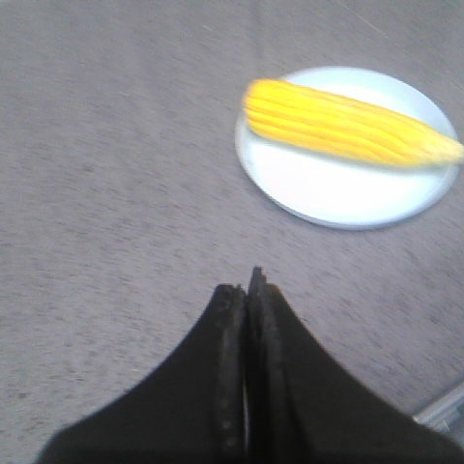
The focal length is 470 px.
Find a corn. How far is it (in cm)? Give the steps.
Pixel: (288, 113)
Opposite edges: (348, 158), (362, 102)
Apparent span = √((362 - 348)² + (158 - 102)²) = 58 px
Real span ≈ 4.6 cm
Distance = focal length · real span / apparent span = 470 · 4.6 / 58 = 37.3 cm
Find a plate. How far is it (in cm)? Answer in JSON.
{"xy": [329, 190], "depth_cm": 39.3}
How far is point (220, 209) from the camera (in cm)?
39.3
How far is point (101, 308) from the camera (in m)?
0.34
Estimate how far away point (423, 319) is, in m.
0.33
